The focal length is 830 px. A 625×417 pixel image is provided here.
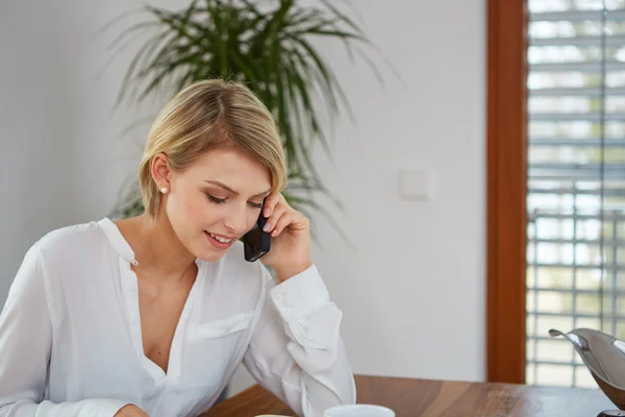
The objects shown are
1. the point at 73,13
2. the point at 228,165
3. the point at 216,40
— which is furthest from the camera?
the point at 73,13

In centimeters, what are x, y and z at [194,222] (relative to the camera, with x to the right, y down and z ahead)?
(-21, 3, 150)

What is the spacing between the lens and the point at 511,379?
294 centimetres

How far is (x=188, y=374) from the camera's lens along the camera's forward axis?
156 cm

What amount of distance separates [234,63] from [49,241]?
3.97ft

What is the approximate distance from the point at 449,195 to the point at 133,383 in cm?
167

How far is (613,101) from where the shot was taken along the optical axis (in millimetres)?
2789

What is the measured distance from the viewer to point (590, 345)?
1460 mm

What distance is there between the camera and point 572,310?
114 inches

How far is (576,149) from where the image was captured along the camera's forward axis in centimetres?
285

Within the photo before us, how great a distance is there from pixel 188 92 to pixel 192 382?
544mm

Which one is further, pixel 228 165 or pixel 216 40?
pixel 216 40

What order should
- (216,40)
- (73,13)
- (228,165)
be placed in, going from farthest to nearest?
(73,13)
(216,40)
(228,165)

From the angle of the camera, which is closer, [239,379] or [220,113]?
[220,113]

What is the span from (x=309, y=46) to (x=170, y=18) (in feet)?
1.65

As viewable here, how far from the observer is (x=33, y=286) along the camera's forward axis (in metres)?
1.47

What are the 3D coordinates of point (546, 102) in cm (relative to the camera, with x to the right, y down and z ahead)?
(80, -36, 287)

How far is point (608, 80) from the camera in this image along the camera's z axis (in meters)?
2.79

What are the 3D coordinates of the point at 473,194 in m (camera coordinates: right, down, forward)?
(0.56, -0.05, 2.90)

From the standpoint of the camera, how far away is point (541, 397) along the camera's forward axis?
157 centimetres

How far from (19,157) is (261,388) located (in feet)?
4.55

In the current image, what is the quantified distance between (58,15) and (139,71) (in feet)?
1.21

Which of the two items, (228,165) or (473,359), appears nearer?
(228,165)
